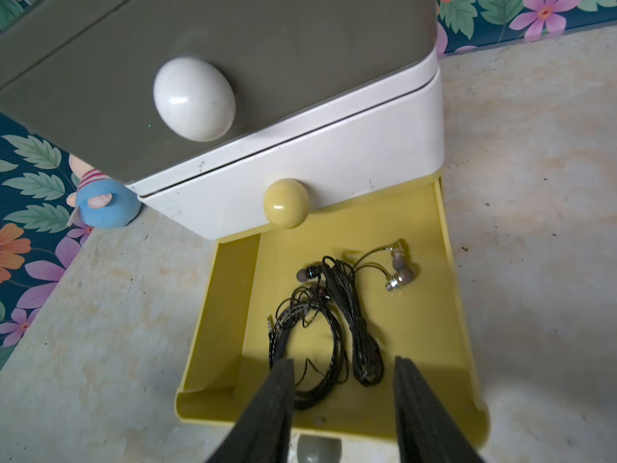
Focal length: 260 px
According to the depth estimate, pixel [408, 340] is 19.3 cm from the camera.
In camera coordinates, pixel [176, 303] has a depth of 32.7 cm.
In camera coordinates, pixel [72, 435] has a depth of 31.2 cm.
